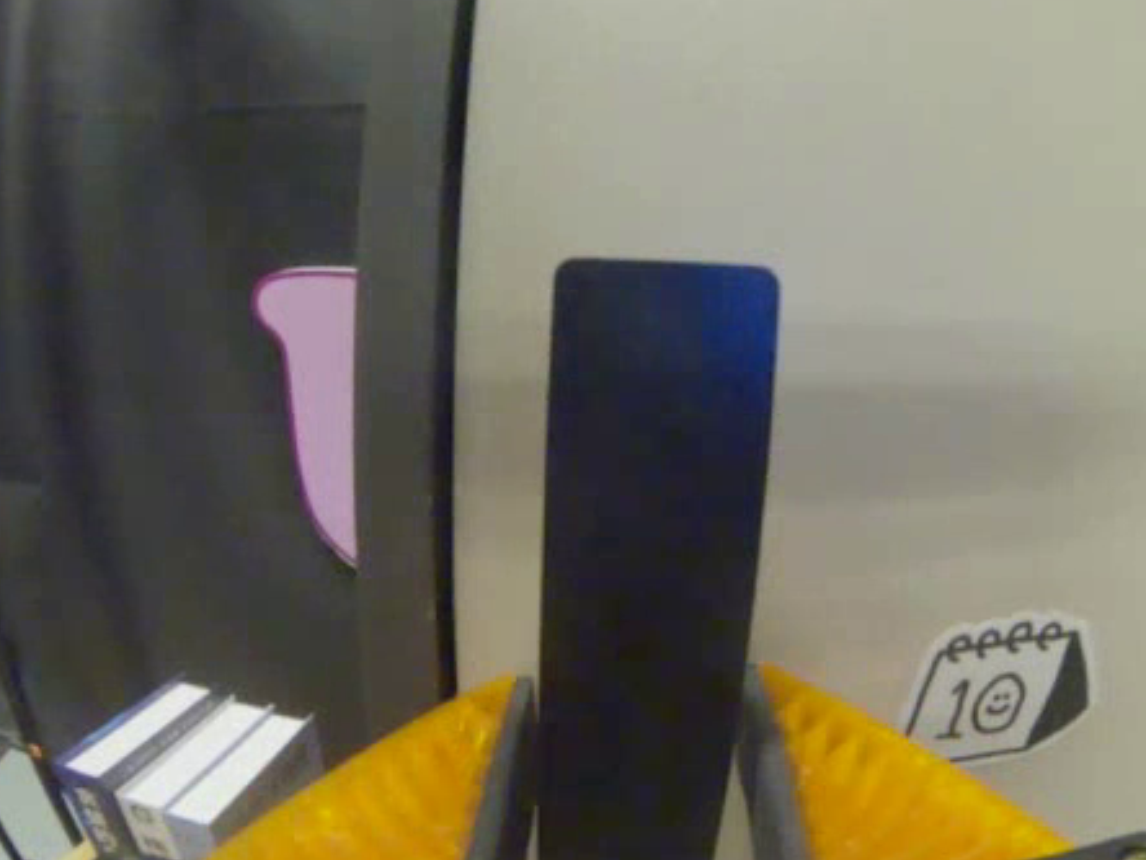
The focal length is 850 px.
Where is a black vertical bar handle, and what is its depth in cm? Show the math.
Location: (659, 326)
Endpoints: (543, 600), (750, 609)
Size in the image = √((750 − 543)² + (609 − 600)²) = 207 px
Physical size ≈ 2.9 cm
Distance = focal length × physical size ÷ size in the image = 850 × 2.9 ÷ 207 = 11.9 cm
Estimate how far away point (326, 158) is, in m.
0.550
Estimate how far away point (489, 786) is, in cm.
9.6
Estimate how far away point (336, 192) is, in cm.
55.1
